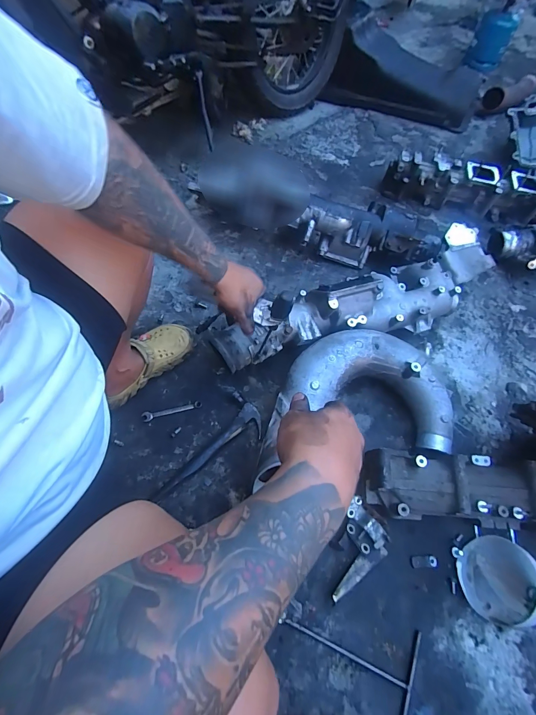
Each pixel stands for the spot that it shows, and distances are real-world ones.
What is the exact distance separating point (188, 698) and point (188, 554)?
0.212 ft

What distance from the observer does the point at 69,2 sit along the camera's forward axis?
0.808m

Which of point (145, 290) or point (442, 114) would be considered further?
point (442, 114)

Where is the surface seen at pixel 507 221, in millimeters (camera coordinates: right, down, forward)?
(848, -483, 1166)

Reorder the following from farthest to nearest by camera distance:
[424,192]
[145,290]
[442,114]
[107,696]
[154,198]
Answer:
[442,114]
[424,192]
[145,290]
[154,198]
[107,696]

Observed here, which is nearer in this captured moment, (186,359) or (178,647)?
(178,647)

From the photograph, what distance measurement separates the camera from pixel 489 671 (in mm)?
596

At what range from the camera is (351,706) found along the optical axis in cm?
57.2

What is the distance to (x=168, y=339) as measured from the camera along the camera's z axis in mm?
820

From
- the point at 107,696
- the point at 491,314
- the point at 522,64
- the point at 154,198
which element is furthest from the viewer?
the point at 522,64

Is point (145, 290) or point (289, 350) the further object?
point (289, 350)

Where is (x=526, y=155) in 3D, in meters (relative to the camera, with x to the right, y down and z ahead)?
(1.039, -0.812, 1.321)

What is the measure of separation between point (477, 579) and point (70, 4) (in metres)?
1.610

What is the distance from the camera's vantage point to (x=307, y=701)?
573mm

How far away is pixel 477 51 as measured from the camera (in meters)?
1.711

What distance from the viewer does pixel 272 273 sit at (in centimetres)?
103.8

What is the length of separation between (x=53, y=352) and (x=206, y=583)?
0.829 ft

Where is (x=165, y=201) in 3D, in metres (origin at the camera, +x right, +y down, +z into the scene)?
(-0.123, -0.188, 0.397)

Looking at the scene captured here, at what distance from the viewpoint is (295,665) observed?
594 millimetres

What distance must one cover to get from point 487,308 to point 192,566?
3.649 feet

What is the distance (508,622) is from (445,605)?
102 mm

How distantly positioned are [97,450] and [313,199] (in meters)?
0.862

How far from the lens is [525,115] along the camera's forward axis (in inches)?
50.37
